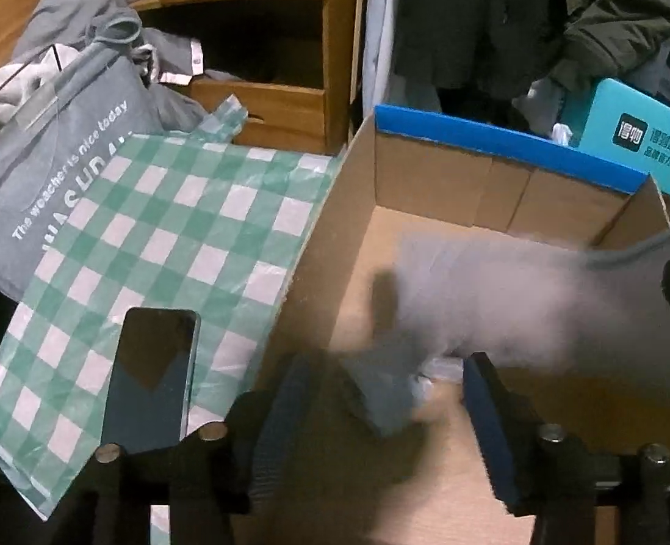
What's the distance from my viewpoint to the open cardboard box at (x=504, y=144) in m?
0.235 m
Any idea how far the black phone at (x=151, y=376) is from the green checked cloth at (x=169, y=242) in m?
0.132 m
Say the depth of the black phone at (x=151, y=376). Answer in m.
0.268 m
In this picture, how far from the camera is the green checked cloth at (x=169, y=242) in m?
0.339 m
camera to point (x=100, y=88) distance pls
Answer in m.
0.360 m
